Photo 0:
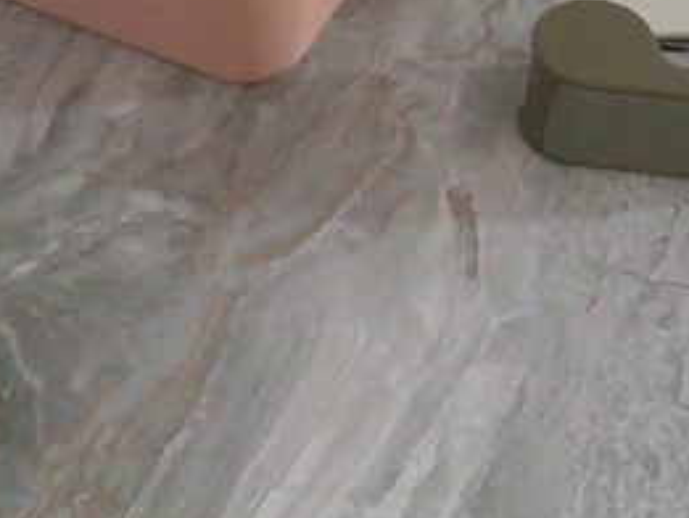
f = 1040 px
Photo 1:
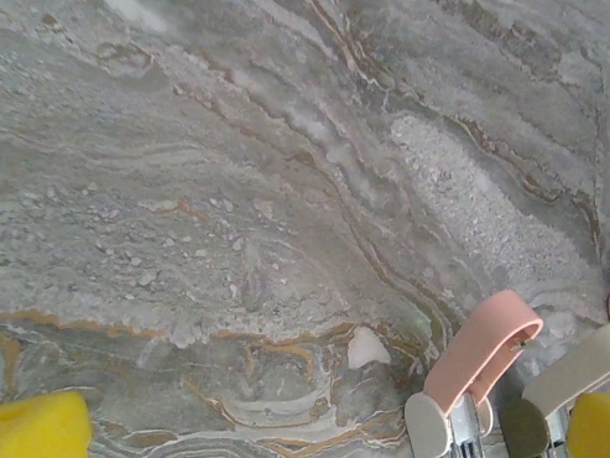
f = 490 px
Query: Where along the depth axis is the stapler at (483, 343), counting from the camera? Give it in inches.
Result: 7 inches
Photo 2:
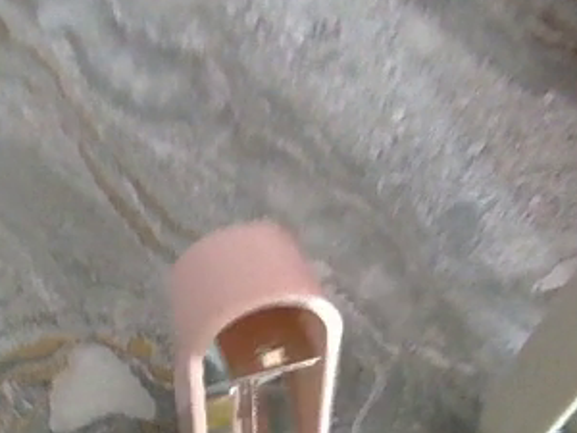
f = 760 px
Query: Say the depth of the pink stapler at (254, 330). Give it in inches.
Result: 4 inches
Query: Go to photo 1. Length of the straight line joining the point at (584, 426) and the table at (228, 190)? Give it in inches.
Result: 6 inches
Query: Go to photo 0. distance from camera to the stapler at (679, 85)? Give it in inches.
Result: 8 inches
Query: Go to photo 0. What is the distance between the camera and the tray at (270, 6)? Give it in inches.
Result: 9 inches
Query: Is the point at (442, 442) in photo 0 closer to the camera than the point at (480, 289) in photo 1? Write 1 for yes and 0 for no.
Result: 1
